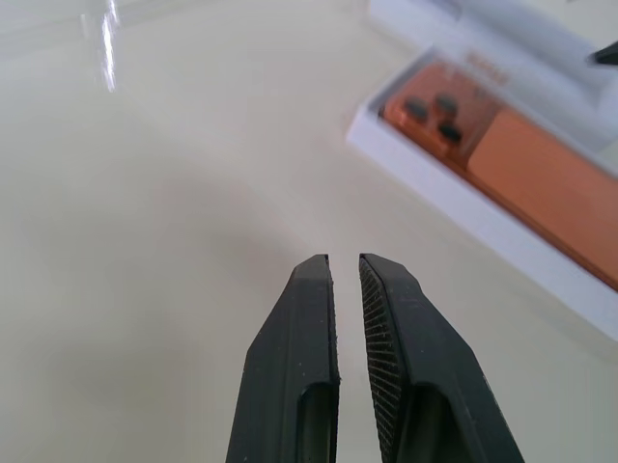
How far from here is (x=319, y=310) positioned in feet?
0.229

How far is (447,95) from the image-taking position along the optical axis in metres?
0.193

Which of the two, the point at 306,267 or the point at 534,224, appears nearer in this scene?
the point at 306,267

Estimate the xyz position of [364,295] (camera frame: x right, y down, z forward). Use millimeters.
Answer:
(13, 15, 92)

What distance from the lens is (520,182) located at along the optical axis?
181 millimetres

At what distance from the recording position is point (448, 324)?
0.223 ft

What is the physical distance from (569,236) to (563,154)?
2.38 inches

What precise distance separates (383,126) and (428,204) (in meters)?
0.043

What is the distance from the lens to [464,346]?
65 millimetres

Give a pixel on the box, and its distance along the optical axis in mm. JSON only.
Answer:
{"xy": [463, 207], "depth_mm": 176}

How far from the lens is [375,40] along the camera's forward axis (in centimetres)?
24.0

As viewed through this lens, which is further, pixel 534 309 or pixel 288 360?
pixel 534 309

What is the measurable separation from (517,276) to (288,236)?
108 millimetres

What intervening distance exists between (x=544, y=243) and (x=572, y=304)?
0.033m

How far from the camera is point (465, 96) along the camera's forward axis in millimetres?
199

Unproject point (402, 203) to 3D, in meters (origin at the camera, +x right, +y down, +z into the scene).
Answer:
(0.043, -0.014, 0.178)

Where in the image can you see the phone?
(541, 174)

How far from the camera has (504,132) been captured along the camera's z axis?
0.645 ft

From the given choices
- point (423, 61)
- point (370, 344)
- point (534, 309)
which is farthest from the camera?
point (423, 61)
